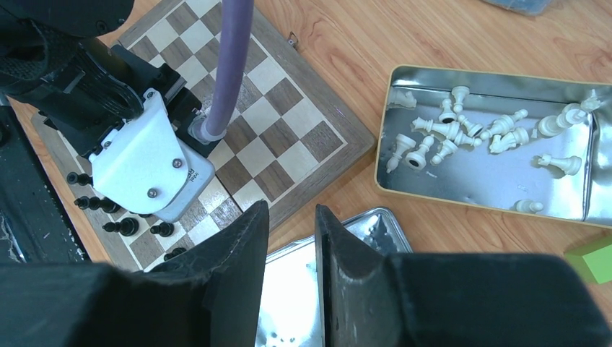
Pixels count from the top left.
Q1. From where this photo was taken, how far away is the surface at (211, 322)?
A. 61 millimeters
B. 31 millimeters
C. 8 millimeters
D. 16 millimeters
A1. A

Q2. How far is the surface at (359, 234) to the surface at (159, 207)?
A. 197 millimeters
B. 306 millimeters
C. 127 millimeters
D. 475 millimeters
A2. A

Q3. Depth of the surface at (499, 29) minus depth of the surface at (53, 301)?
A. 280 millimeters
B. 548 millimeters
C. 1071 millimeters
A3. A

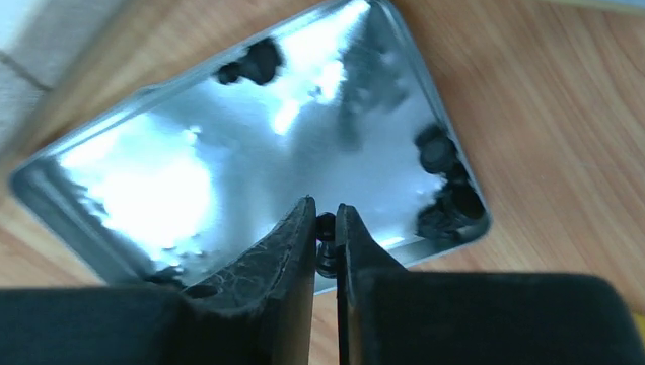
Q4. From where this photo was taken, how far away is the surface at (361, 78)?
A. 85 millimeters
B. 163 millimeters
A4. B

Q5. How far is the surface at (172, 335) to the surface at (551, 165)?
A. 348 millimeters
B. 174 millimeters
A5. B

